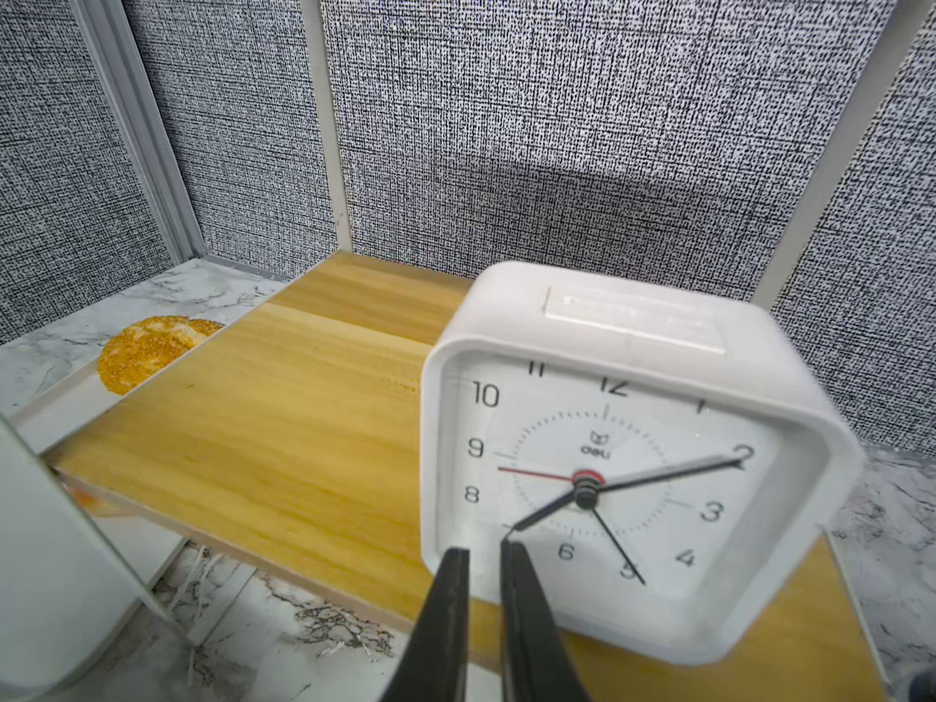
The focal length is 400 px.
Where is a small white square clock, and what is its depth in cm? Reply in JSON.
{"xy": [635, 435], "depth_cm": 9.5}
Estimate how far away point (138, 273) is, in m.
0.630
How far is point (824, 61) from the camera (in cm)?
31.9
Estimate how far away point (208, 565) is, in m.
0.287
